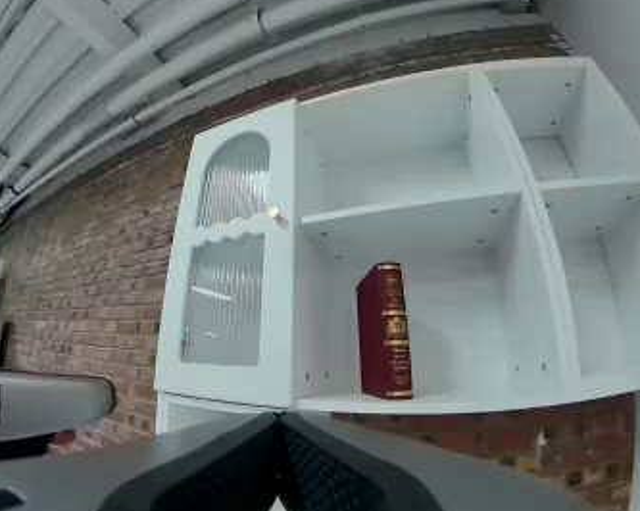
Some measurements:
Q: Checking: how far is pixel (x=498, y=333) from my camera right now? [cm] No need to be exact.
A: around 57 centimeters
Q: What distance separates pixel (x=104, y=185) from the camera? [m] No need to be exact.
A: around 1.46 meters
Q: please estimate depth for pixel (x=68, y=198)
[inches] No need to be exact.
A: around 64 inches
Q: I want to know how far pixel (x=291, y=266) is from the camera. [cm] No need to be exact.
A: around 48 centimeters
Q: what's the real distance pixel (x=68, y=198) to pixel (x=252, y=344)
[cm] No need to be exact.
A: around 212 centimeters
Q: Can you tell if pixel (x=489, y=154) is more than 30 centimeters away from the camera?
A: yes
